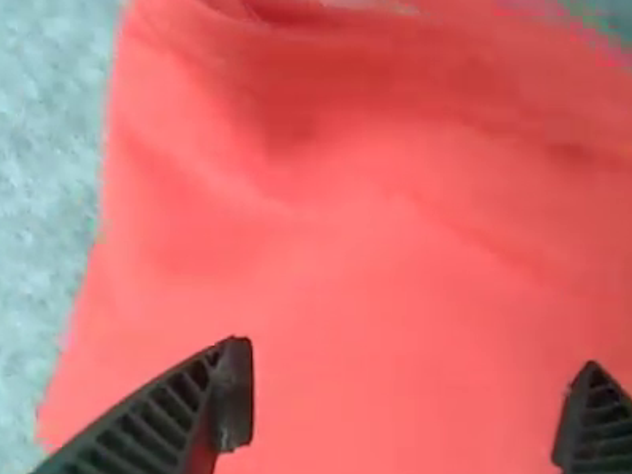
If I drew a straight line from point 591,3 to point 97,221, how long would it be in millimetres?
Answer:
148
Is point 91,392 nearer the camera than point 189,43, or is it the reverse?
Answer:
point 189,43
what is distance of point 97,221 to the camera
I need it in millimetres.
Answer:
215
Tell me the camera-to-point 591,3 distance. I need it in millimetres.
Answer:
177
